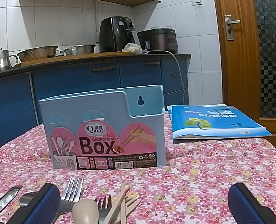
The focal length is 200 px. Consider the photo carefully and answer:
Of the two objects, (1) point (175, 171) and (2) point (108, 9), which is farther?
(2) point (108, 9)

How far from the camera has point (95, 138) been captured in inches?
11.13

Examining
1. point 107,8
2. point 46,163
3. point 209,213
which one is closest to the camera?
point 209,213

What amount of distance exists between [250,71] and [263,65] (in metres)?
0.109

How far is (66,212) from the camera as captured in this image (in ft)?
0.639

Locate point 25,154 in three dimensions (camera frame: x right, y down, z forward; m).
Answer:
(-0.234, 0.084, 0.372)

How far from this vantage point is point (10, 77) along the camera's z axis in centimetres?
61.5

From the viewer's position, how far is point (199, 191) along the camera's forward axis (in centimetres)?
21.0

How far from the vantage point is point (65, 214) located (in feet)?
0.627

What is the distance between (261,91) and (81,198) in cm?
139.3

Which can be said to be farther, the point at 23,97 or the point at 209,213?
the point at 23,97

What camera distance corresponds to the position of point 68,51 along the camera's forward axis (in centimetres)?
117.3

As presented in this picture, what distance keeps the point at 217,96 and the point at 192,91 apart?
0.221 m

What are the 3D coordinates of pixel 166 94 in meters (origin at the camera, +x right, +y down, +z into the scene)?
(0.193, -0.117, 1.386)

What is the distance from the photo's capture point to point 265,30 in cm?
110.7

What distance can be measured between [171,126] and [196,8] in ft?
4.515

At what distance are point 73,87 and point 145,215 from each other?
2.425 ft

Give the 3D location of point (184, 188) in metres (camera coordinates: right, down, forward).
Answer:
(0.054, 0.088, 0.221)

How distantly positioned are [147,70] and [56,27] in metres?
0.708

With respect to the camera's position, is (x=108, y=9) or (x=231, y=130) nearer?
(x=231, y=130)

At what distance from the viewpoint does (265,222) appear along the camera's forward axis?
0.207ft

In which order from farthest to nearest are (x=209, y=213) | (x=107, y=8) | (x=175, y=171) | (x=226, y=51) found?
(x=107, y=8)
(x=226, y=51)
(x=175, y=171)
(x=209, y=213)

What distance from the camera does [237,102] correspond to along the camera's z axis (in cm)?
132.8
